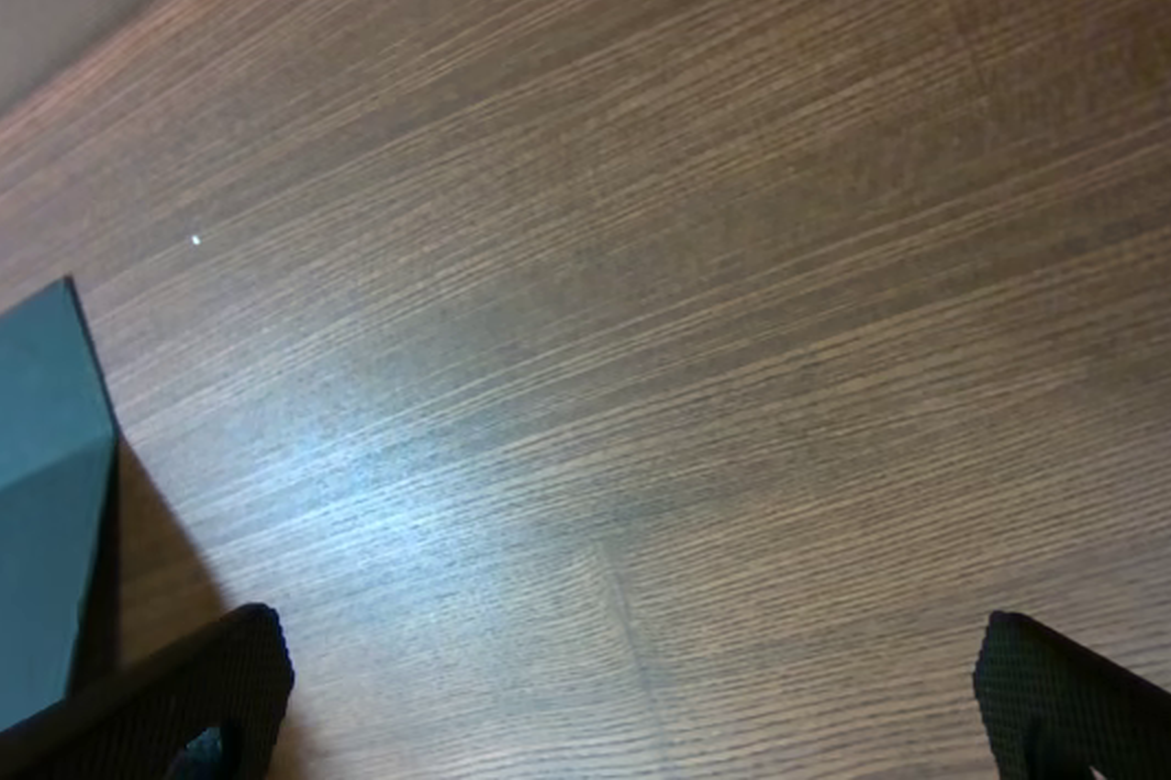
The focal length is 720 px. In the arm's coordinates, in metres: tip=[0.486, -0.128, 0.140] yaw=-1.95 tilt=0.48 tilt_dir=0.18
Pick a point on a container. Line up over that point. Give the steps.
Container: at (18, 495)
Spot straight below the gripper: (756, 477)
Offset right in the image ≈ -0.347 m
Offset up in the image ≈ -0.028 m
Image right, in the arm's axes = (cos(yaw), sin(yaw)) = (cos(-1.95), sin(-1.95)) = (-0.370, -0.929)
Image up, in the arm's axes = (-sin(yaw), cos(yaw)) = (0.929, -0.370)
Move = offset right * image right + offset up * image up = -0.347 * (-0.370, -0.929) + (-0.028) * (0.929, -0.370) = (0.102, 0.333) m
New position = tip + move = (0.486, -0.128) + (0.102, 0.333) = (0.588, 0.205) m
Length of the move = sqrt(0.102^2 + 0.333^2) = 0.348 m
Lined up before the move (within 0.02 m)? 0.348 >= 0.02, so no
